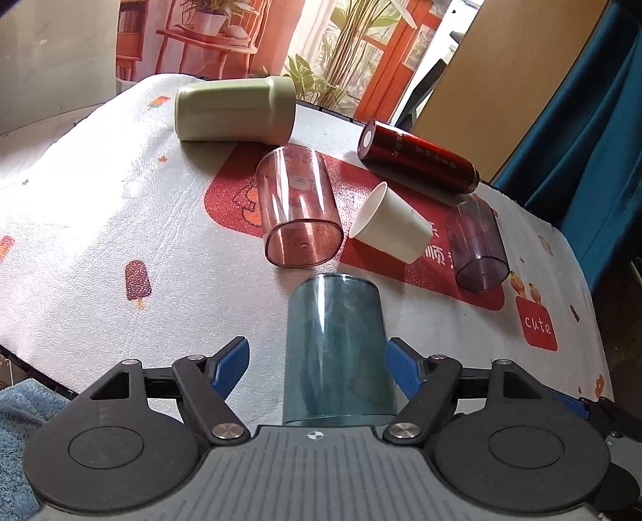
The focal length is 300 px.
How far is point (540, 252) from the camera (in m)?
0.463
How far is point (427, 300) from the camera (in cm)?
29.1
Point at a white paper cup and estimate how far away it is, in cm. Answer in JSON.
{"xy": [386, 223], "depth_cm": 26.2}
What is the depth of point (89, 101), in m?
1.050
